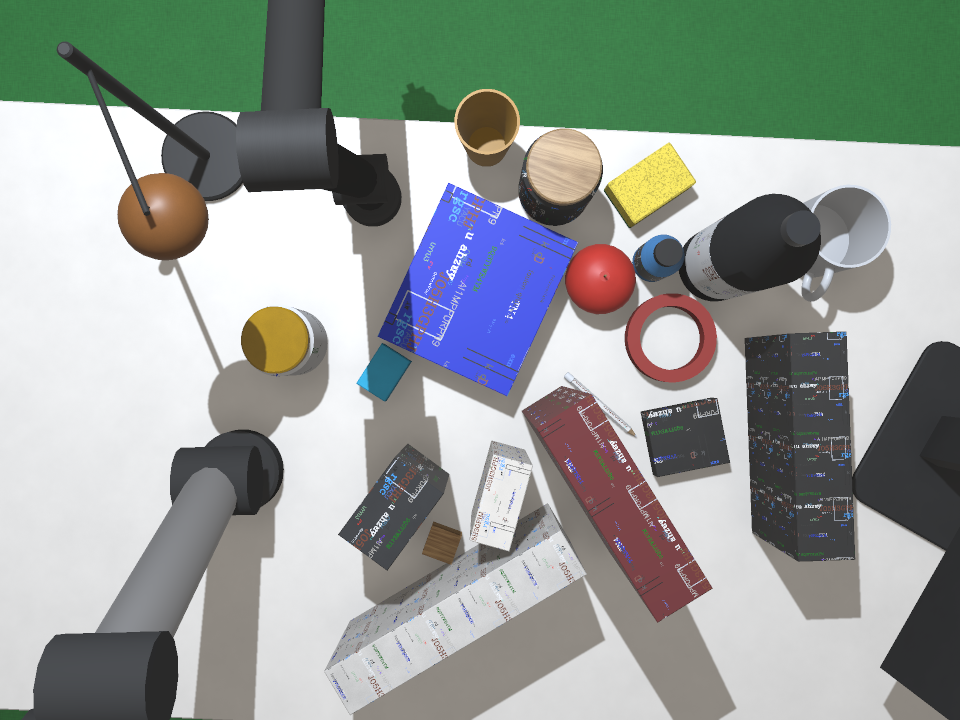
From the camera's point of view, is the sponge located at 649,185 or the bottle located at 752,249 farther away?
sponge
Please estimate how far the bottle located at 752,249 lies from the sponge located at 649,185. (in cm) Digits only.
24.5
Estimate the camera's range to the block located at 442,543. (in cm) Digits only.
109.8
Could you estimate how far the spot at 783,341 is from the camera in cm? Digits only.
98.2
